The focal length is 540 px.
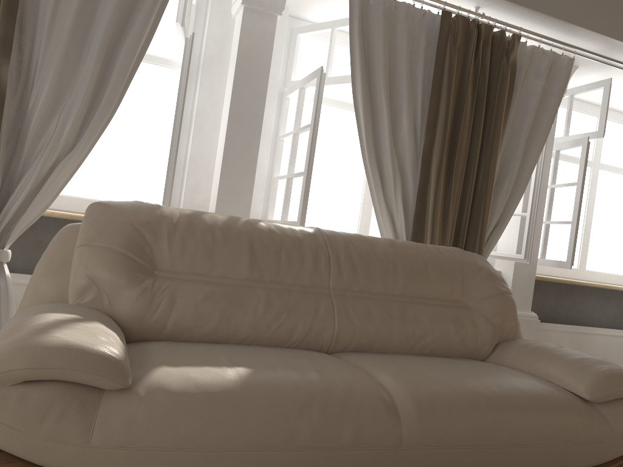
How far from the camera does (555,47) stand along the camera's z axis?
3.34 m

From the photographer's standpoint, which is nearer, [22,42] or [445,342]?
[445,342]

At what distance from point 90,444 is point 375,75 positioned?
236cm

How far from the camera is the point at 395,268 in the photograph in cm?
217

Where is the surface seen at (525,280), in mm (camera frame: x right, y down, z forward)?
(1505, 332, 3797)

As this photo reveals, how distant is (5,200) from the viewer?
2.40 meters

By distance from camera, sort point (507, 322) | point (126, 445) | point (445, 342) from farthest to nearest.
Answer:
1. point (507, 322)
2. point (445, 342)
3. point (126, 445)

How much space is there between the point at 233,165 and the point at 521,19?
1906 mm

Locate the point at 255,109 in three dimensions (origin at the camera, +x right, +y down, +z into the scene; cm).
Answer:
(-32, -70, 306)

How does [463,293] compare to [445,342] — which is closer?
[445,342]

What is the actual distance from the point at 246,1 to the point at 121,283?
1959 mm

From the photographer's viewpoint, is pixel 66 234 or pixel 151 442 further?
pixel 66 234

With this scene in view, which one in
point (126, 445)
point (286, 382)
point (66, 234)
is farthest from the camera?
point (66, 234)

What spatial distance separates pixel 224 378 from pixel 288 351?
0.43 metres

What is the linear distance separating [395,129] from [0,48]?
193cm

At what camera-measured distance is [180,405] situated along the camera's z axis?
1.27 meters

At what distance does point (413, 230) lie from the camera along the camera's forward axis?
2.97m

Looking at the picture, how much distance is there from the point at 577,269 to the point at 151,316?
13.1ft

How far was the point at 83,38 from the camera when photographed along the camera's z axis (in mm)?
2439

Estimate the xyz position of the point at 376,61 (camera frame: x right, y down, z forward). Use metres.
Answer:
(0.35, -0.93, 2.92)

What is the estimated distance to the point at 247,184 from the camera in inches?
121

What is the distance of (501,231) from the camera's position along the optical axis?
10.7 ft

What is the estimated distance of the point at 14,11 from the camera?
2248 mm
